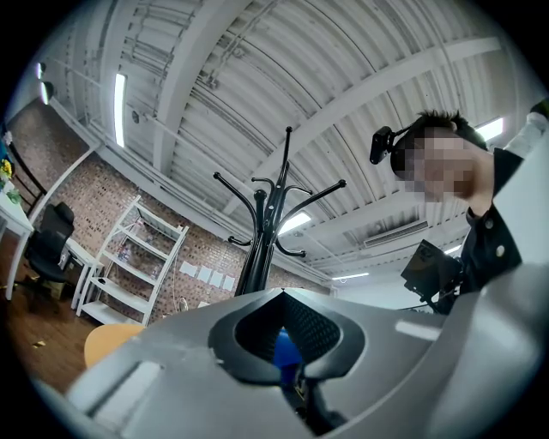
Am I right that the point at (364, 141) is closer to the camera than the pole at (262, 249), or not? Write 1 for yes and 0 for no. 0
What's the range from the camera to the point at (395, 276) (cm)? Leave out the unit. 327
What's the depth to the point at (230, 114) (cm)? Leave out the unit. 132
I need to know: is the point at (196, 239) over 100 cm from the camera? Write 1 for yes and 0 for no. 1
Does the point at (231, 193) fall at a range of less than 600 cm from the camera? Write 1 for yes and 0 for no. 1
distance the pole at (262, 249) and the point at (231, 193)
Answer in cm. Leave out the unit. 252
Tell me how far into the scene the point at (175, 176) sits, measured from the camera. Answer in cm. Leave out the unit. 234
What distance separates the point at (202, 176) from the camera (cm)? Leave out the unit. 226
